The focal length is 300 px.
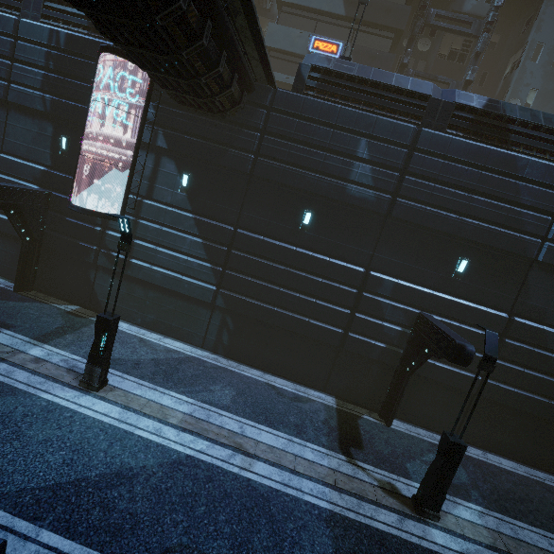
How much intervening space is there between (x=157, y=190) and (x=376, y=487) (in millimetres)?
14008

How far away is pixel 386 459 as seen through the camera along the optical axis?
10.8 meters

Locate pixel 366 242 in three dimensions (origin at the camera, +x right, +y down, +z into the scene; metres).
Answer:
(3.79, -1.48, 12.76)

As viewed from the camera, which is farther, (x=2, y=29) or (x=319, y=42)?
(x=319, y=42)

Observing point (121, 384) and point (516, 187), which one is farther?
point (516, 187)

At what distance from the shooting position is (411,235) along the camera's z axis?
12.5 m

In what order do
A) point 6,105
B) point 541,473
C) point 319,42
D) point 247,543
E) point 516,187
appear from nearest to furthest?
1. point 247,543
2. point 516,187
3. point 541,473
4. point 6,105
5. point 319,42

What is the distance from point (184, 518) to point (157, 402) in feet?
13.1

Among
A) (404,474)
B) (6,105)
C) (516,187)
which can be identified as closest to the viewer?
(404,474)

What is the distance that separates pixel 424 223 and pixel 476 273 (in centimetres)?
301

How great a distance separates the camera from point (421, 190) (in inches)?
472

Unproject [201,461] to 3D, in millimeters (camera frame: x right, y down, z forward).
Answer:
(-2042, 5014, 8417)

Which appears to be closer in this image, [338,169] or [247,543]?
[247,543]

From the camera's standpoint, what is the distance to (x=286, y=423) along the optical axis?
11.1 meters

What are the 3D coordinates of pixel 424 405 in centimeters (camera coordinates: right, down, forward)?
(647, 561, 1346)

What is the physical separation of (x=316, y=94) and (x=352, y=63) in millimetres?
2081

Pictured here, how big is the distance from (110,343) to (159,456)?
12.0 ft

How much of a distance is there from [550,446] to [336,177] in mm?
14592

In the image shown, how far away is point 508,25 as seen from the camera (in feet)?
81.7

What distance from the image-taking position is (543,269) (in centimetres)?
1202

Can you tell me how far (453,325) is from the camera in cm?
1259

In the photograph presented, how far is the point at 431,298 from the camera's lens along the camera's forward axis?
494 inches

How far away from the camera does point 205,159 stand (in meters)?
12.9
